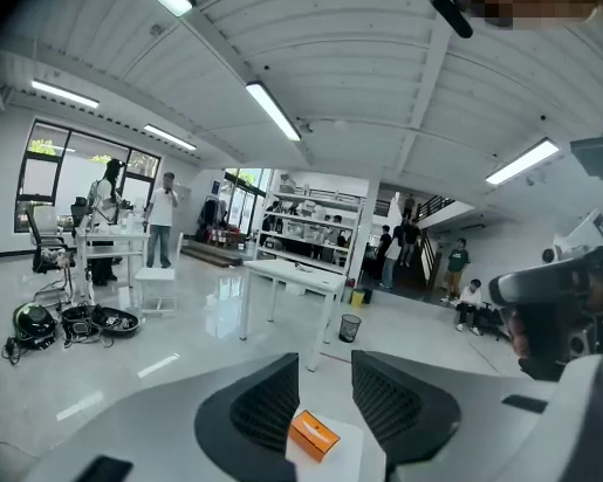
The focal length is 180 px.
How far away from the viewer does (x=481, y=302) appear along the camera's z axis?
2384 mm

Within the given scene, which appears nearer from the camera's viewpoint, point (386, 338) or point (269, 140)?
point (386, 338)

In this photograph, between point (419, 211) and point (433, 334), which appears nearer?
point (433, 334)

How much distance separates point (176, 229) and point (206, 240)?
1.011m

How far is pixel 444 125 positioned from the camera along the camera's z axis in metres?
1.576

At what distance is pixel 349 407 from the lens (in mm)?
849

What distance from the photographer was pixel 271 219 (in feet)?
13.139

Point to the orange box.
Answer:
(313,435)

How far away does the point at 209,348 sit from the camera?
1259mm

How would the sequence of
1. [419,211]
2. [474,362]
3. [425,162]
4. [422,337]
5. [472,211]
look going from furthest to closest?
[419,211] > [472,211] > [425,162] > [422,337] > [474,362]

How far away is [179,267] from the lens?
322.1 cm

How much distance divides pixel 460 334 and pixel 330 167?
13.881 ft

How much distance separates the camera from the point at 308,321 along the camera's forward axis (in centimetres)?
213.6

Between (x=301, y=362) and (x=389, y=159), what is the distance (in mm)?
3414

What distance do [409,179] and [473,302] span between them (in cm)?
283.6

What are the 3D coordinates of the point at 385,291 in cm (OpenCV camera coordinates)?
(175.8, 104.8, 332.0)

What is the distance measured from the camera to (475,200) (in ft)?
8.500

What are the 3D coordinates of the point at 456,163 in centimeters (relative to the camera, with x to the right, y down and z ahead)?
(238.5, -134.4, 212.3)
